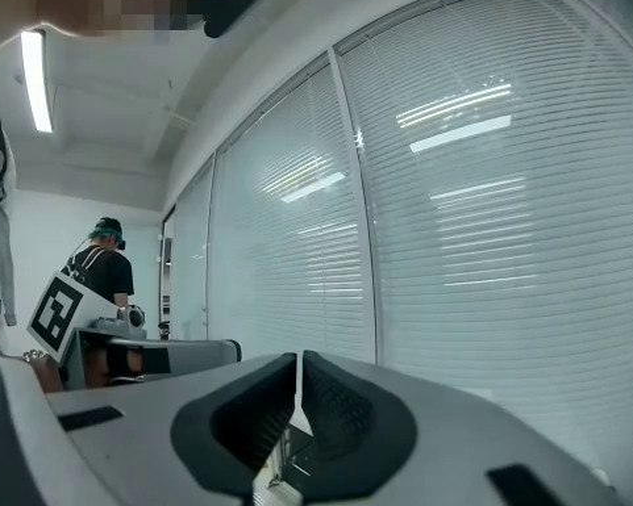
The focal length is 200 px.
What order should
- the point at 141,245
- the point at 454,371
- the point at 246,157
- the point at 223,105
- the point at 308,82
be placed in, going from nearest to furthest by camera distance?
the point at 454,371
the point at 308,82
the point at 246,157
the point at 223,105
the point at 141,245

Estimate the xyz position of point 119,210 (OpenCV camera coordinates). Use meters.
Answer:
(-2.839, -0.618, 2.059)

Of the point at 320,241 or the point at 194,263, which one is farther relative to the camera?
the point at 194,263

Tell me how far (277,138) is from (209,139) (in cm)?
103.5

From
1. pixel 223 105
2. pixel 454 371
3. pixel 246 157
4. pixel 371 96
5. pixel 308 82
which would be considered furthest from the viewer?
pixel 223 105

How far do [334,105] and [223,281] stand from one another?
101.6 cm

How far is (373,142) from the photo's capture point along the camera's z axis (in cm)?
54.9

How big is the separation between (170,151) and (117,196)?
104.8cm

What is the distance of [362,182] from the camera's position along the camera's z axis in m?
0.56

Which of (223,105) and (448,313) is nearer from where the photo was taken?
(448,313)

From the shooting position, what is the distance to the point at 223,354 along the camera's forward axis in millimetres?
147

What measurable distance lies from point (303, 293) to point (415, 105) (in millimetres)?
680

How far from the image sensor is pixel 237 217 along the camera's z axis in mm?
995

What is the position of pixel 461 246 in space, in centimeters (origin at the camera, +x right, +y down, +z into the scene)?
(32.2, -1.4, 39.6)

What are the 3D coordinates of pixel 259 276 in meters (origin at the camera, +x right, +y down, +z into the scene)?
(-0.241, 0.102, 0.824)

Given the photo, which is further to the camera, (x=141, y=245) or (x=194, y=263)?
(x=141, y=245)

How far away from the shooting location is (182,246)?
1658 millimetres

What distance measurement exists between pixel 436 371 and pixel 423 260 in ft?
0.86

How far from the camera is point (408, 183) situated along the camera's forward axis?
1.578ft

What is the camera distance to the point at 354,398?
63mm

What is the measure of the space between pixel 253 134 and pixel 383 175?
0.86m

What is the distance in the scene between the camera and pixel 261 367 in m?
0.08

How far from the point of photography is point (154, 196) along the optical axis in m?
2.42
